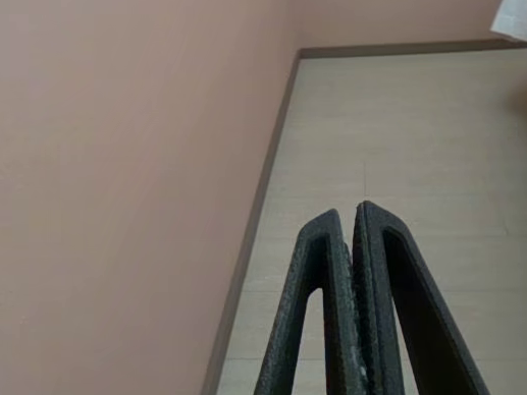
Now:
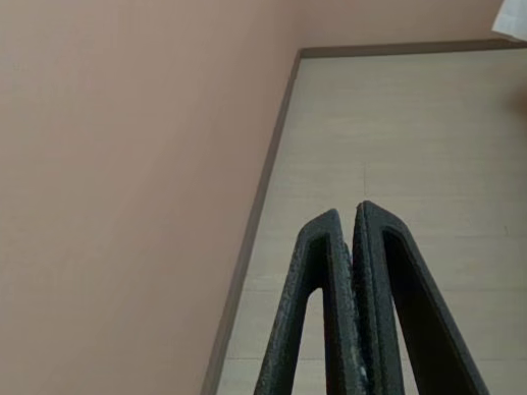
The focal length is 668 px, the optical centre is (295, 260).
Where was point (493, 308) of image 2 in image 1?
[494, 308]
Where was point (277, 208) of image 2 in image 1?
[277, 208]
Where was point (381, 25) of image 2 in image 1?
[381, 27]
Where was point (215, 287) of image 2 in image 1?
[215, 288]
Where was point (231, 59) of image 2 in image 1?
[231, 60]
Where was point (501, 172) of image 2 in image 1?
[501, 172]
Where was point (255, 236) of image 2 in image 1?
[255, 237]
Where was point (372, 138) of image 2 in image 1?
[372, 139]
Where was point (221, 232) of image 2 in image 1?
[221, 233]
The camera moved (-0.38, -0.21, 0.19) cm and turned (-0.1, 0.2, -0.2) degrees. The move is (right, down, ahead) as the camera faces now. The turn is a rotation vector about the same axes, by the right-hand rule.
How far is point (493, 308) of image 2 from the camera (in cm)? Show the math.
Match in image 1: (494, 308)
Lens distortion: small
Corrected for the turn = (494, 308) rotated by (0.1, -0.2, 0.2) degrees = (491, 307)
Shift in x = 491 - 493 = -2 px, too small to triangulate
Estimated depth ≈ 124.9 cm
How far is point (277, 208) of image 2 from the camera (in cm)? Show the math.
Match in image 1: (277, 208)
Lens distortion: small
Corrected for the turn = (277, 208) rotated by (0.1, -0.2, 0.2) degrees = (275, 207)
Shift in x = 275 - 277 = -2 px, too small to triangulate
Estimated depth ≈ 163.3 cm
